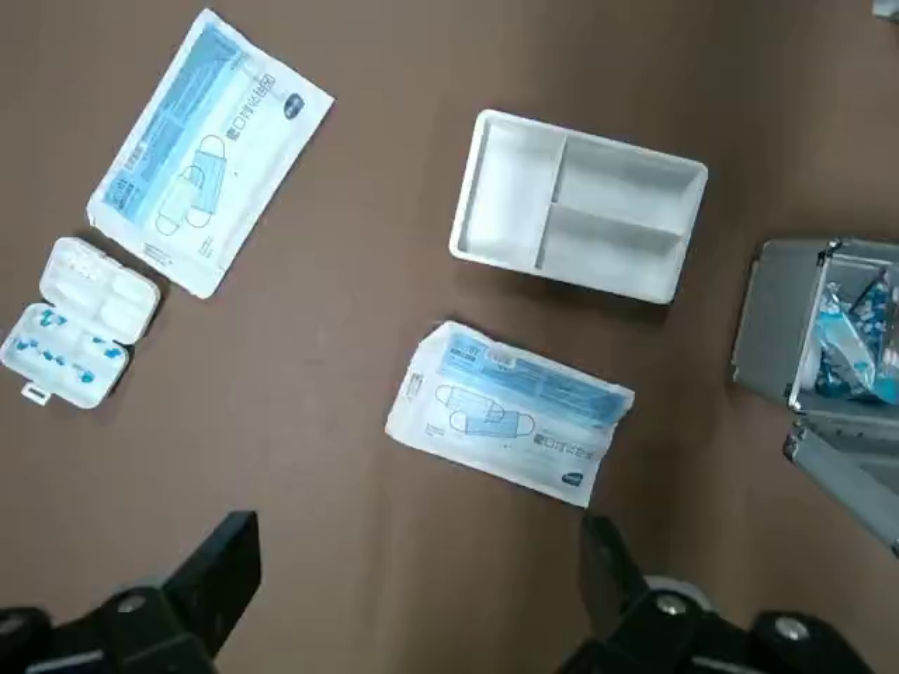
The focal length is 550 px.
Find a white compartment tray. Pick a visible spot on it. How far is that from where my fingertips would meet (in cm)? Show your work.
Where the fingertips would meet: pixel (423, 521), depth ≈ 15.6 cm
White compartment tray: pixel (563, 204), depth ≈ 56.5 cm
Ahead = object depth - fingertip depth = 56.5 - 15.6 = 40.9 cm
Right of the fingertips ≈ 12.4 cm
Down from the fingertips ≈ -19.6 cm
Distance = √(ahead² + right² + down²) = √(40.9² + 12.4² + (-19.6)²) = 47.0 cm
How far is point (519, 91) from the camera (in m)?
0.55
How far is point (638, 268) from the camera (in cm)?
57.7
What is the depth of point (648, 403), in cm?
60.8
